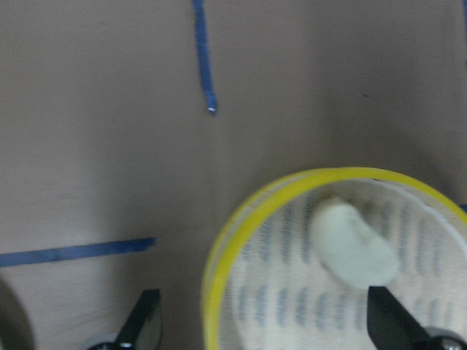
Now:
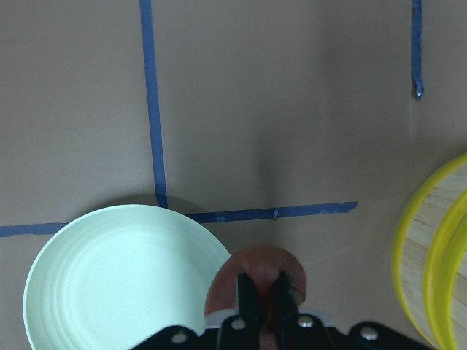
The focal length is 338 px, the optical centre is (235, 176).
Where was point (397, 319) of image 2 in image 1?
out of view
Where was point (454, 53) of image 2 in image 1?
[249, 61]
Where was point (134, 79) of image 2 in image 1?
out of view
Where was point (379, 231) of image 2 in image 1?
[185, 271]
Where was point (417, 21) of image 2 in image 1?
[200, 28]
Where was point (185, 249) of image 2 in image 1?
out of view
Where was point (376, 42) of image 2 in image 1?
[156, 54]
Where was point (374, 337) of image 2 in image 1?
on the gripper
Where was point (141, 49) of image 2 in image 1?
out of view
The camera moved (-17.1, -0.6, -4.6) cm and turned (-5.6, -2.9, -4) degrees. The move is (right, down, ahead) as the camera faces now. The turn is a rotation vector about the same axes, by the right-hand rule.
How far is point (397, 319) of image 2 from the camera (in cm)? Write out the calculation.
Match in image 1: out of view, so can't triangulate
Estimated depth ≈ 34.2 cm
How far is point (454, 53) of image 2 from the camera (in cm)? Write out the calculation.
Match in image 1: (249, 61)
Lens distortion: small
Corrected for the turn = (249, 61) rotated by (5.6, 2.9, 4) degrees = (277, 24)
Disparity in x = 277 - 454 = -177 px
Pixels from centre = 277 - 235 = 42 px
Depth = (focal length * move right - pixels from centre * move ahead) / disparity = (338 * (-17.1) - 42 * (-4.6)) / (-177) = (-5779.8 - (-193.2)) / (-177) = -5586.6 / (-177) = 31.6 cm
